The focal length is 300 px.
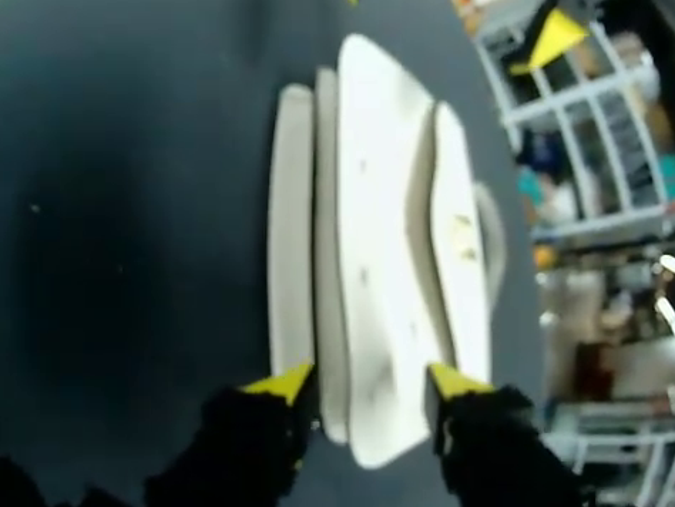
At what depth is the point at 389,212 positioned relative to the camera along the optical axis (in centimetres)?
13.1

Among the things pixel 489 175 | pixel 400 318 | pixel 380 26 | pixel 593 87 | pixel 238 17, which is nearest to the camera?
pixel 400 318

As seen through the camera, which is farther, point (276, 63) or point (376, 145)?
point (276, 63)

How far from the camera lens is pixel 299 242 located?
0.142m

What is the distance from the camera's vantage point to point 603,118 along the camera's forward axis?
1609mm

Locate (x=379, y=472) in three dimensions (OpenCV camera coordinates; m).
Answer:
(0.024, 0.149, 0.167)

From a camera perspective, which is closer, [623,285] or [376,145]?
[376,145]

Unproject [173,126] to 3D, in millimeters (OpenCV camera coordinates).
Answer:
(-85, -63, 128)

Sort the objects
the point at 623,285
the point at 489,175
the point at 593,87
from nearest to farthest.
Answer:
1. the point at 489,175
2. the point at 593,87
3. the point at 623,285

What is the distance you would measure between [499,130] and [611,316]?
343.5 centimetres

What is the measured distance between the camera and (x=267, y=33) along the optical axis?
0.169 m

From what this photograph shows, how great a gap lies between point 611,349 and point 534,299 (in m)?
3.592

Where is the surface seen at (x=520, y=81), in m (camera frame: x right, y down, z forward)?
(2.055, -2.006, 2.623)

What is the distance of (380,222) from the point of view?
12.6cm

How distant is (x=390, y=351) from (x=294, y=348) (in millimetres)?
46

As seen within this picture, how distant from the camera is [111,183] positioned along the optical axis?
0.351 ft

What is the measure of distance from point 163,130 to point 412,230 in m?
0.134

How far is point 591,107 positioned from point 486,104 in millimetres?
2710

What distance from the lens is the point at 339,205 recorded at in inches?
4.40

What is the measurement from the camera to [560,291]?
2.664 metres

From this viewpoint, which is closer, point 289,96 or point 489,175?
point 289,96

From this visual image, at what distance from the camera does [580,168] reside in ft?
6.182

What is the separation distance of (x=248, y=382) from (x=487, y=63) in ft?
12.115
